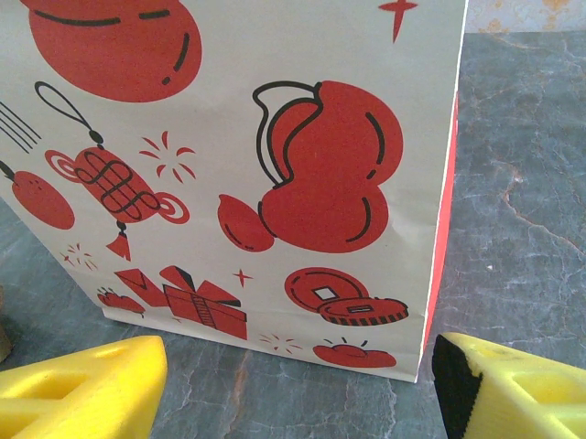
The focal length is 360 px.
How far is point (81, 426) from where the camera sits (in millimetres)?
64

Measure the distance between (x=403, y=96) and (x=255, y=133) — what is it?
4.4cm

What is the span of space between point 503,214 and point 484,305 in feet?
0.272

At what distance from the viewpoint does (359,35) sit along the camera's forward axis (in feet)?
0.284

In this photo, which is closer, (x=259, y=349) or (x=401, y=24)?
(x=401, y=24)

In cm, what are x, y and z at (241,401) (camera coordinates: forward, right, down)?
(19.7, -2.6, 10.0)

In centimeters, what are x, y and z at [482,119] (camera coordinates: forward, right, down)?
(35.3, 19.1, -10.0)

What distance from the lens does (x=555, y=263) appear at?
0.222 meters

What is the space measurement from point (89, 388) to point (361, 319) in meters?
0.118

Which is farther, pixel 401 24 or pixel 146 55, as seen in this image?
pixel 146 55

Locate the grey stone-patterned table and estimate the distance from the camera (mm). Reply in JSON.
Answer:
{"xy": [532, 183], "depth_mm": 276}

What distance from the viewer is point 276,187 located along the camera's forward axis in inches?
4.92

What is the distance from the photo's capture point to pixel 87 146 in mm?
137

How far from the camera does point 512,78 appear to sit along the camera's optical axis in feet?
1.322

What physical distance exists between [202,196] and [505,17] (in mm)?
610

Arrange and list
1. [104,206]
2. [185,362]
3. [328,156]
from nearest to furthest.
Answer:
1. [328,156]
2. [104,206]
3. [185,362]

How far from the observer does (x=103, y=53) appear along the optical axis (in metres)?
0.108

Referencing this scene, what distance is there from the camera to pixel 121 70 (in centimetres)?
11.0
